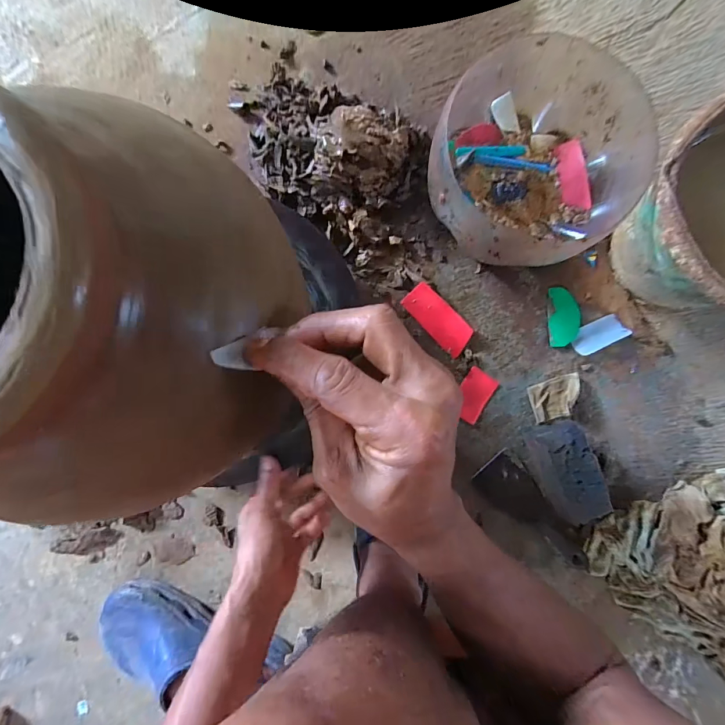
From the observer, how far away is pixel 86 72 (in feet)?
1.71

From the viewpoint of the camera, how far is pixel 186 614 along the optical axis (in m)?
0.49

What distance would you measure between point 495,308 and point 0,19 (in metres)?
0.81

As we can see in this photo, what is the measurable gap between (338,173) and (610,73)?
34.0 cm

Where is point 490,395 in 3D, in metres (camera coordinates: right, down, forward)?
(0.182, 0.047, 0.530)

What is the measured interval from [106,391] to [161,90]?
22.59 inches

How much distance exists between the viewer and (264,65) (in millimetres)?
532

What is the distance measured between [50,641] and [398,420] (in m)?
0.67

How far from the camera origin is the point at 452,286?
0.54 metres

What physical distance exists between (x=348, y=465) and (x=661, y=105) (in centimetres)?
72.7

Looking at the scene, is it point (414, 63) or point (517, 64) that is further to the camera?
point (414, 63)

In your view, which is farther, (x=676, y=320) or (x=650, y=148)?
(x=676, y=320)

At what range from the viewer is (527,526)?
0.52 meters

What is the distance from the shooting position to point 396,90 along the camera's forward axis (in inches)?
21.30

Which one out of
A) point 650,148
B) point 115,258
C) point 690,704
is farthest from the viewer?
point 690,704

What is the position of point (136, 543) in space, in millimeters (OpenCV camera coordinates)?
(-315, 252, 519)

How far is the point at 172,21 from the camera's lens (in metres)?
0.53

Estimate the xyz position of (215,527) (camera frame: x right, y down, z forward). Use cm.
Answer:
(-20.5, 22.9, 52.0)

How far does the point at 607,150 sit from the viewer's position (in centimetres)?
49.1

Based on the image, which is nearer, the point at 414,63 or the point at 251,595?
the point at 251,595

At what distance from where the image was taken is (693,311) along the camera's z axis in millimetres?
532

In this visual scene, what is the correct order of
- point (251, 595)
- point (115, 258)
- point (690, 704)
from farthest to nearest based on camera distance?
1. point (690, 704)
2. point (251, 595)
3. point (115, 258)

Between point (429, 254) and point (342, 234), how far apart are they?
4.96 inches
